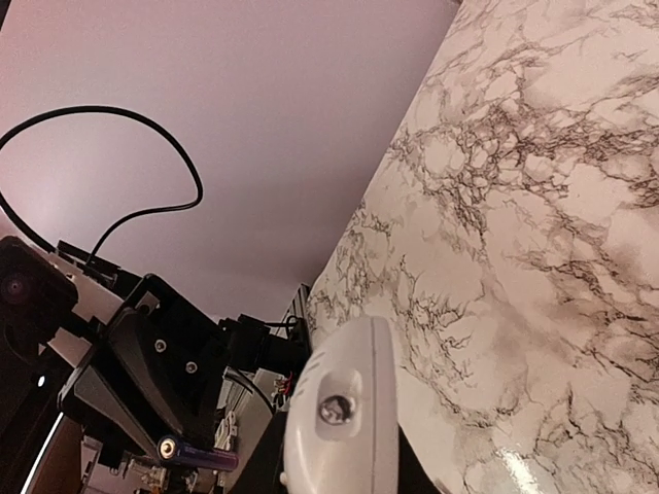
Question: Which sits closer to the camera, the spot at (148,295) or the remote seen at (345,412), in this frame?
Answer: The remote seen at (345,412) is closer to the camera.

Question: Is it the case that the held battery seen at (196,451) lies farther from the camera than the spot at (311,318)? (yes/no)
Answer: no

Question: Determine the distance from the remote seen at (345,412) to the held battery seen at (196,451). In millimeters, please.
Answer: approx 94 millimeters

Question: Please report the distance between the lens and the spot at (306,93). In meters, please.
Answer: Roughly 0.645 meters from the viewpoint.

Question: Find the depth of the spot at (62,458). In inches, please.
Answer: 98.6 inches, roughly.

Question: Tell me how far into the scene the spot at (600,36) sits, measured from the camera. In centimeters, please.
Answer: The depth is 20.8 centimeters.

